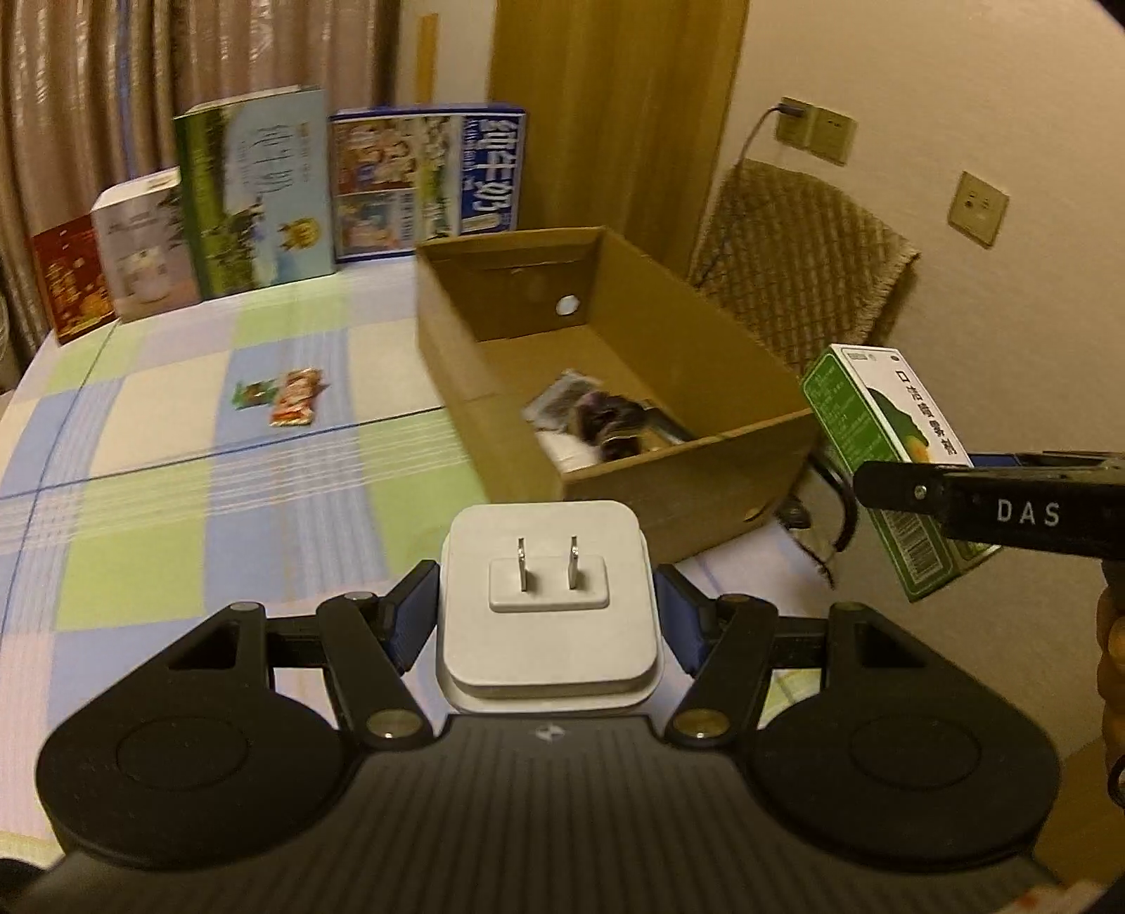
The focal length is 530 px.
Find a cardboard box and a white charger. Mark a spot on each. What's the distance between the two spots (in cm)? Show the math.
Cardboard box: pixel (138, 217), depth ~ 46.3 cm
White charger: pixel (548, 623), depth ~ 11.8 cm
Offset across the image ~ 61.4 cm
Depth offset = 46.3 - 11.8 = 34.5 cm
Straight-line distance = sqrt(offset across the image**2 + depth offset**2) = sqrt(61.4**2 + 34.5**2) = 70.4 cm
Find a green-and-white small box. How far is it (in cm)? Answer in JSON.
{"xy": [872, 408], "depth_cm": 19.2}
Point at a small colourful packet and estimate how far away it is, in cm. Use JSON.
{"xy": [302, 385], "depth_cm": 46.3}
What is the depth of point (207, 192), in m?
0.497
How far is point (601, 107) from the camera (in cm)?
76.4
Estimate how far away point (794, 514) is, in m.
0.565
